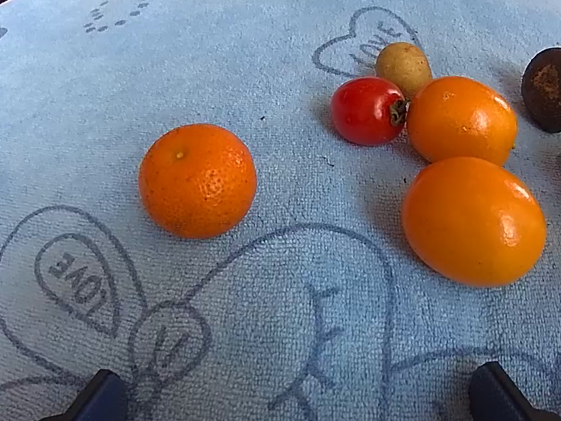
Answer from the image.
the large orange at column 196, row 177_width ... 1.5 inches
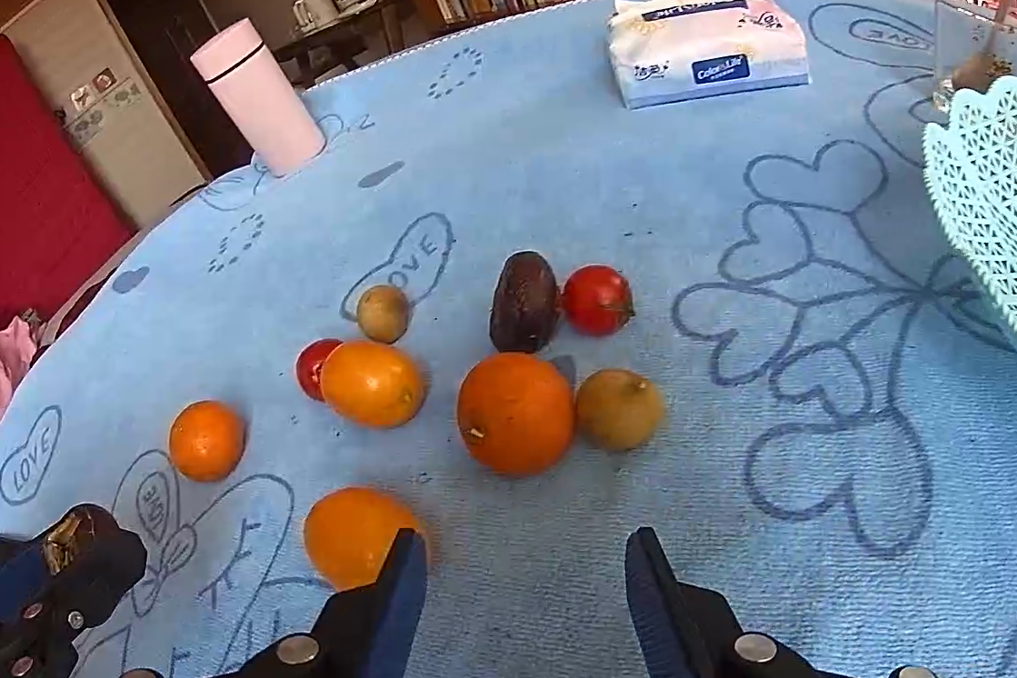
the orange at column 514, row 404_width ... 1.4 inches
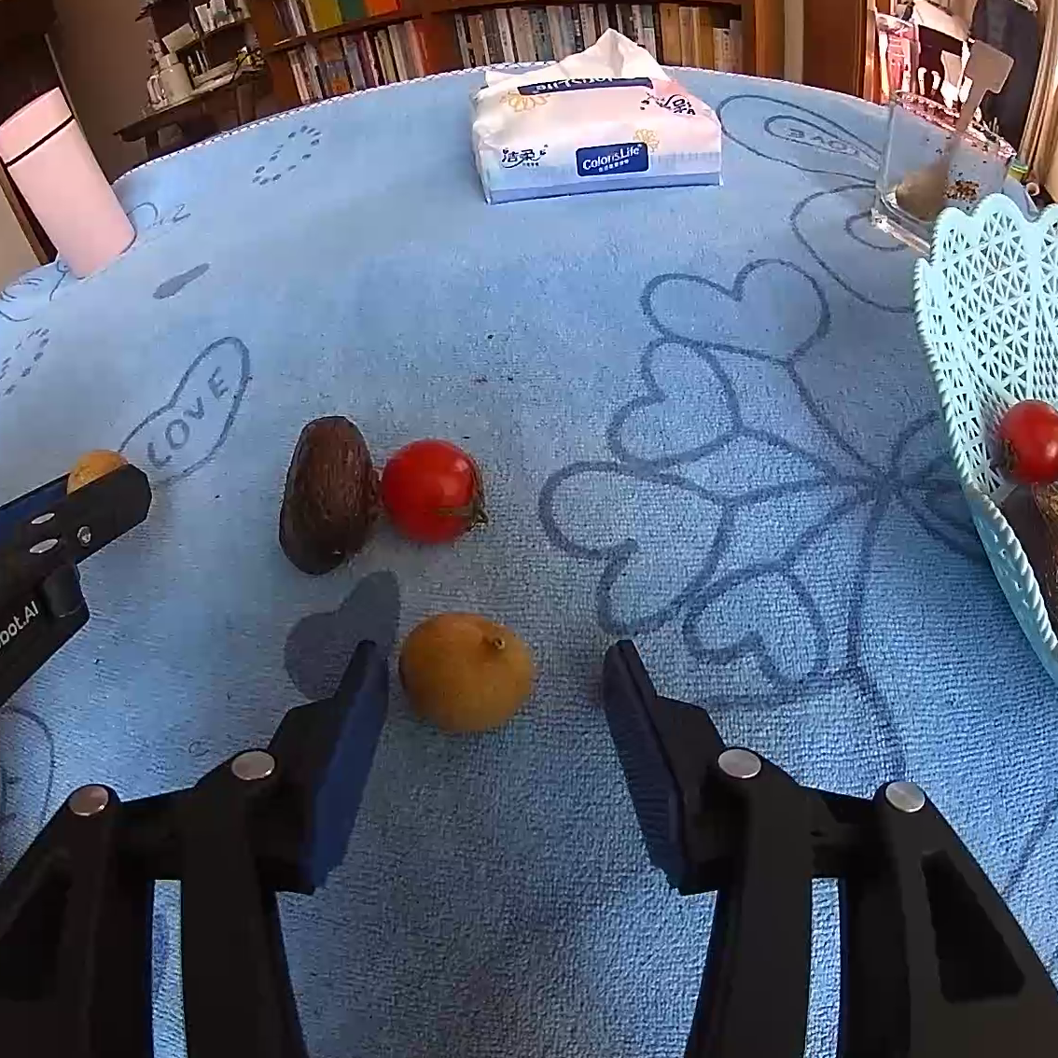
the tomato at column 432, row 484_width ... 1.0 inches
